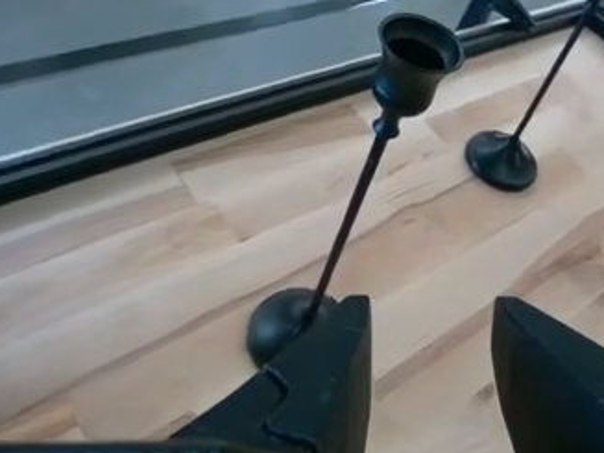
<question>Which side edge, right or left, could the black stemmed holder near [422, 45] reach only after the longer sideways trip?</question>
<answer>left</answer>
<question>Which way should the black stemmed holder near [422, 45] slide to reach the farther side edge of the photo, right or left?</question>
<answer>left</answer>
